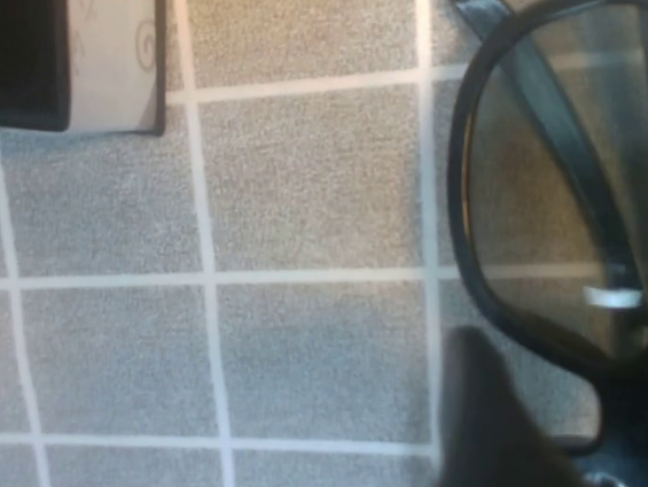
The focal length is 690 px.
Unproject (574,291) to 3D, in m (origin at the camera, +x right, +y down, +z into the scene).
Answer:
(0.051, 0.010, 0.143)

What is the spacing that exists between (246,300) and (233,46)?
0.06 metres

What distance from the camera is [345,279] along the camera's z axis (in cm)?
15.3

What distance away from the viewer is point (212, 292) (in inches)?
6.34

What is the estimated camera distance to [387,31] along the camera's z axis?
0.464 ft

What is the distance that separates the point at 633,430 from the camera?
0.12 m

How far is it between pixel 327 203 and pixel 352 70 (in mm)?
28

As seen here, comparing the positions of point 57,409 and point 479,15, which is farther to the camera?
point 57,409

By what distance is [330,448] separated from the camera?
0.531ft

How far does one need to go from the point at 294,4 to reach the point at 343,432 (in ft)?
0.31

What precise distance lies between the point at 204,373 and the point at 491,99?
0.294 ft

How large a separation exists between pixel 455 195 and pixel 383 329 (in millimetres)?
34

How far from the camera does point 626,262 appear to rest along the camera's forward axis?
0.14 metres

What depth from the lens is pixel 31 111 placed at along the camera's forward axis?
4.70 inches

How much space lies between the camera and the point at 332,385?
0.520ft

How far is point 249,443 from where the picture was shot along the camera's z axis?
166mm

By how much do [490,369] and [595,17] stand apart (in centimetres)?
7.3

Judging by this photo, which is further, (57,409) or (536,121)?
(57,409)

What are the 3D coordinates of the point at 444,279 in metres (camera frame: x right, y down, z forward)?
(0.026, 0.008, 0.149)

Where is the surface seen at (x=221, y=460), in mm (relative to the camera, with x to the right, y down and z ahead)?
(-25, 53, 169)
